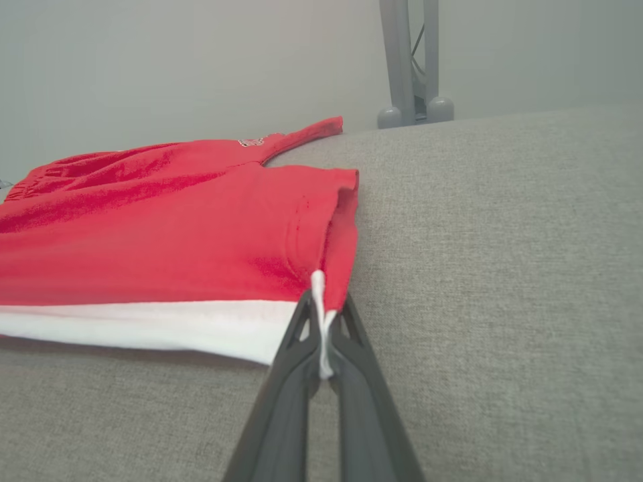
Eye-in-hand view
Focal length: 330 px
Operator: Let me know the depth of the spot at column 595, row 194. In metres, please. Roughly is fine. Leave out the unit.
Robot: 0.17
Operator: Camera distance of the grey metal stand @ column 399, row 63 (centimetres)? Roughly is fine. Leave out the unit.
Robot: 49
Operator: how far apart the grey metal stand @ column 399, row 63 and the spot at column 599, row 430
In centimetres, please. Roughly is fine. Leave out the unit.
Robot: 50
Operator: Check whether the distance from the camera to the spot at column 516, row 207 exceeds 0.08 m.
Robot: yep
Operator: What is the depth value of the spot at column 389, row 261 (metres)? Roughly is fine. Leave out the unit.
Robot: 0.17
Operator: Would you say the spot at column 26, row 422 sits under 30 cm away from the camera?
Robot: yep
